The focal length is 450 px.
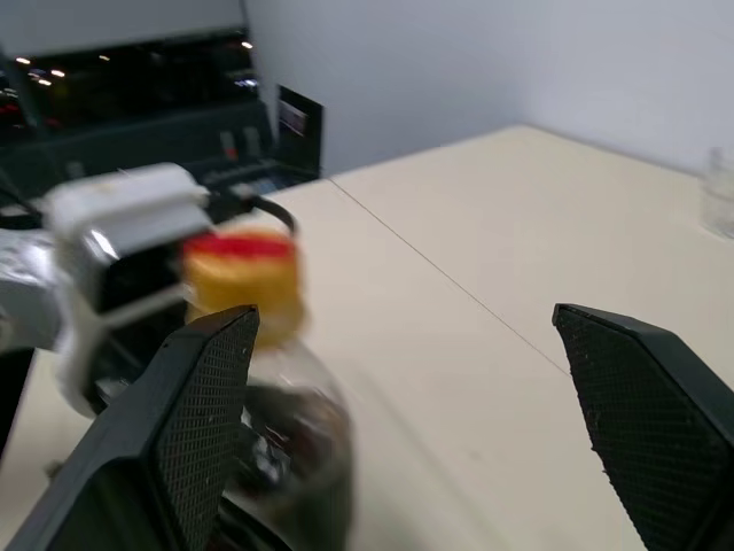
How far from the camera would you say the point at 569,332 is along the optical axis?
0.097m

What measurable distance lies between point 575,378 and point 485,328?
0.299 metres

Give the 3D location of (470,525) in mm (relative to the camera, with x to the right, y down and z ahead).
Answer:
(62, 145, 250)

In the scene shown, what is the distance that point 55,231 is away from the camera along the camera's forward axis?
13.6cm

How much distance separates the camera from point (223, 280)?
10.9 cm

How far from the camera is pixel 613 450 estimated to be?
0.261 ft

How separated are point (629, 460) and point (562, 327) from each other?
0.032 meters

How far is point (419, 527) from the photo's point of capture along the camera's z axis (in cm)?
25.1

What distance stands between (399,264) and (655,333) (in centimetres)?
41.7

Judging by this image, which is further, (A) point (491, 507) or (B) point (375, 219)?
(B) point (375, 219)

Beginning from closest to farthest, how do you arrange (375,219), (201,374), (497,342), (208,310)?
(201,374) < (208,310) < (497,342) < (375,219)

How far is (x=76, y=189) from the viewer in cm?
13.6

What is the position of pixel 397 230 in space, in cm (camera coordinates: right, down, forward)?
(4.6, -4.6, 56.0)

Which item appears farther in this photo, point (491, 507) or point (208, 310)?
point (491, 507)

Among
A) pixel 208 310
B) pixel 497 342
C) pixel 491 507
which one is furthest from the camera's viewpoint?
pixel 497 342

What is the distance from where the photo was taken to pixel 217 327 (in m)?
0.082

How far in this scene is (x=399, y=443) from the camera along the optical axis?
300 mm

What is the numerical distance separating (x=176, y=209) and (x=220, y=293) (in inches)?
2.08

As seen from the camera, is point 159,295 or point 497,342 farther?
point 497,342

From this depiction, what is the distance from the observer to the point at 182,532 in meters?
0.063

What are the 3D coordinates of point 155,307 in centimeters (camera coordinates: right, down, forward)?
(-7.4, 1.4, 16.4)

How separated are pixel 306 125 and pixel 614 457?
99.1 cm
